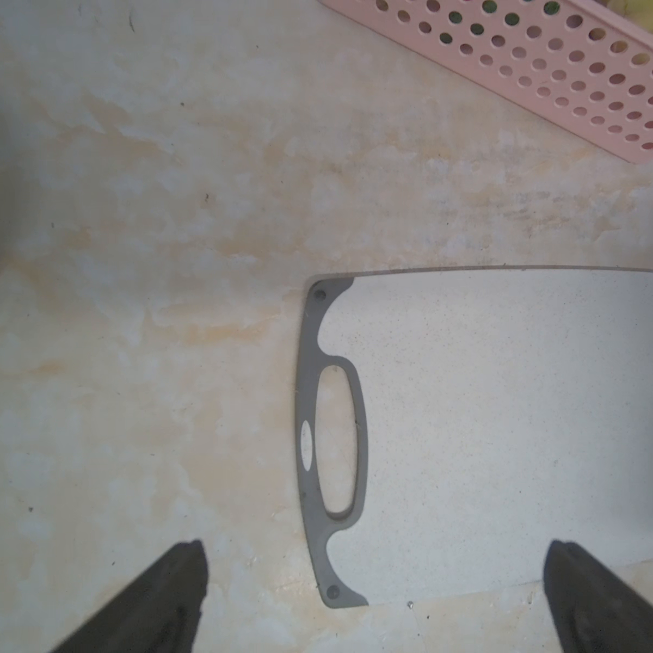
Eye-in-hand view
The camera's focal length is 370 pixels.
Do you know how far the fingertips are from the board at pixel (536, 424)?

Around 20.8 cm.

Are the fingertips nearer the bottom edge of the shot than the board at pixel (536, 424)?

Yes.

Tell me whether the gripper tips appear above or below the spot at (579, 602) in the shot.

Above.

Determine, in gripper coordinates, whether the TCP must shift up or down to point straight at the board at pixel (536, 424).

Down.

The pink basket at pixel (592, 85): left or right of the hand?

Right.

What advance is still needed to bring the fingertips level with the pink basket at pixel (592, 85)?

Around 20.4 cm.

